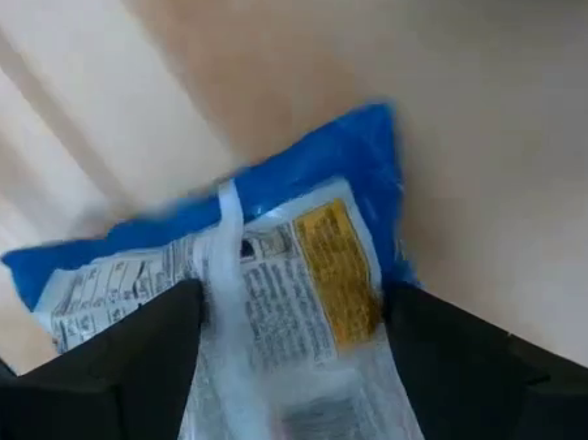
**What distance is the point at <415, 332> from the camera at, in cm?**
Maybe 9.0 centimetres.

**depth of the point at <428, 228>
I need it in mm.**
Its depth is about 124 millimetres.

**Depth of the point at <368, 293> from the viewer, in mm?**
About 109 millimetres.

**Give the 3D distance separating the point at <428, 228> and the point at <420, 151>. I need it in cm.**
2.3 centimetres or so.

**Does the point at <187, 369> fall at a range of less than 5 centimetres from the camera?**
No.

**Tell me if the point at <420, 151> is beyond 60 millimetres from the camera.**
Yes.

